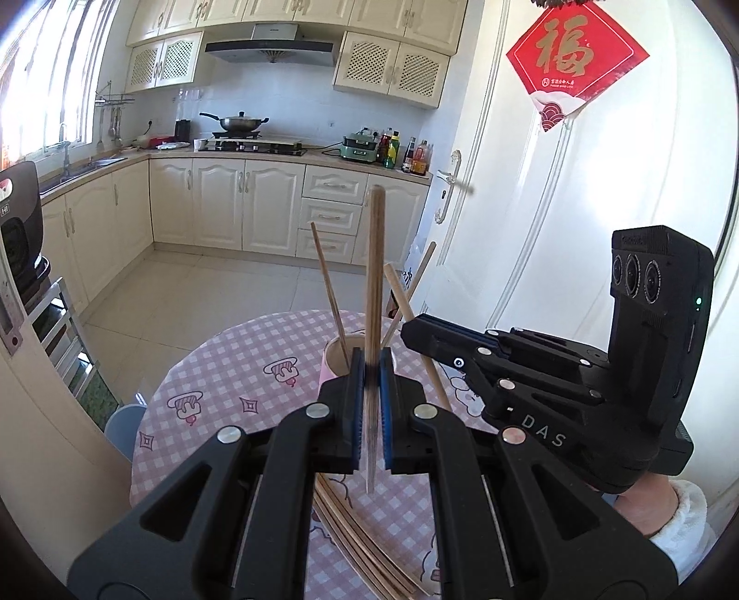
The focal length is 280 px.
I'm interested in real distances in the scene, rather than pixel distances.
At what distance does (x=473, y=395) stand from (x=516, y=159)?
20.83 inches

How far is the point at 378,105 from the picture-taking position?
1900 mm

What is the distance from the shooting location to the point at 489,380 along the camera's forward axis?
109 millimetres

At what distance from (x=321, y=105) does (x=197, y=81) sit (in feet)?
3.386

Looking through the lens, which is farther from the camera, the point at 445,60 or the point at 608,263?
the point at 445,60

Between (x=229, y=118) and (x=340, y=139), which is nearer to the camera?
(x=229, y=118)

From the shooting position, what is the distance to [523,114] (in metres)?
0.519

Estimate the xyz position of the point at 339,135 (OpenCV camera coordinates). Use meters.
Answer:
(-0.256, -1.167, 2.013)

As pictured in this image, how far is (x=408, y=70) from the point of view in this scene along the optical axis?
1.558 metres

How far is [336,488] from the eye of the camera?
0.831 ft

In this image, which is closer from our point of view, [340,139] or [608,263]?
[608,263]

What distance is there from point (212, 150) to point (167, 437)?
6.391ft

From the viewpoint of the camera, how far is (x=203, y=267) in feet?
5.705

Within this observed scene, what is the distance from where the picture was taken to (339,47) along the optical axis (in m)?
1.469

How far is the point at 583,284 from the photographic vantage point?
0.409 metres

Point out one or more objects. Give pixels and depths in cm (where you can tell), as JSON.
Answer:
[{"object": "pink cup", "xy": [329, 365], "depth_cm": 28.2}, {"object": "wooden chopstick", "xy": [374, 277]}, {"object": "white door", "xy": [578, 208], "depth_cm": 41.8}]

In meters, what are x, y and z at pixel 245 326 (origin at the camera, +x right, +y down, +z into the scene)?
(-0.211, 0.070, 0.439)

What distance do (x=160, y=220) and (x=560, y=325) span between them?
92.84 inches
